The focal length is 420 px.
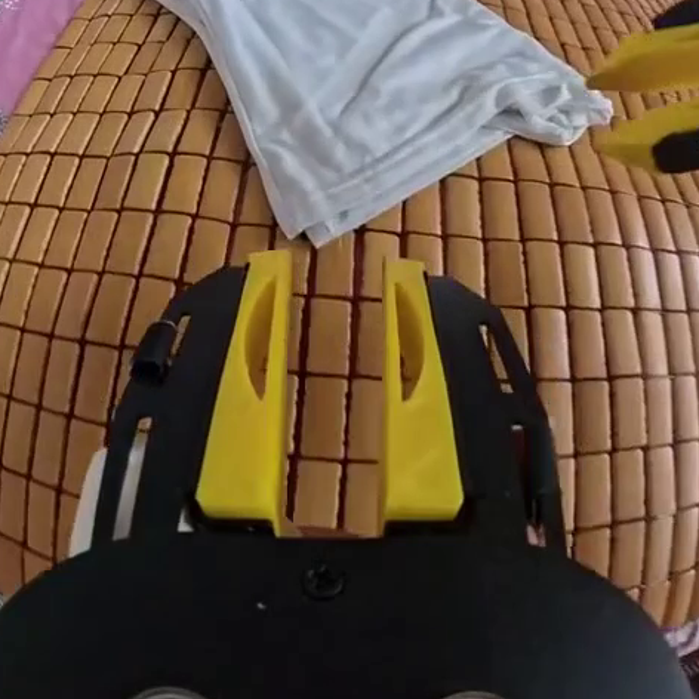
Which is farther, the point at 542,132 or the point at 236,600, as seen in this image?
the point at 542,132

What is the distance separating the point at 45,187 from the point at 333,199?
0.185 meters

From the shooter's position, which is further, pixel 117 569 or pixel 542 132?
pixel 542 132

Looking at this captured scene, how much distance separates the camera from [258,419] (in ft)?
0.255

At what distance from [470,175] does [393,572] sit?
0.746 feet

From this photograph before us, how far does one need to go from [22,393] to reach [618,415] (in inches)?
12.54

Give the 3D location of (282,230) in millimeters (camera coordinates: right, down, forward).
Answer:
(-35, -61, 210)

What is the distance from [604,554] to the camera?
191mm

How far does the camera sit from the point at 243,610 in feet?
0.165

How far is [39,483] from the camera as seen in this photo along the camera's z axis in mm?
177

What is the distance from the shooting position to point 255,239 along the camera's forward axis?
0.692ft

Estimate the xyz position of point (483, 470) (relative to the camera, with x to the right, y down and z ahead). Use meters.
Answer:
(0.023, 0.022, 0.072)

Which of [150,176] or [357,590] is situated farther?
[150,176]

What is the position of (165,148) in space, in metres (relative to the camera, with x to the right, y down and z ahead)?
(-0.113, -0.116, 0.216)

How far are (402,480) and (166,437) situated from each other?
0.140 feet

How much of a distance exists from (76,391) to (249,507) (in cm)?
17.2

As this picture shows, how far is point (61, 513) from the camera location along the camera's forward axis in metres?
0.176

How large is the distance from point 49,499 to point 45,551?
2.9 cm

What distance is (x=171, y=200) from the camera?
21.1 cm

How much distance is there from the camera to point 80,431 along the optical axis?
185 mm

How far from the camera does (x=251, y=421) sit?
0.078 m
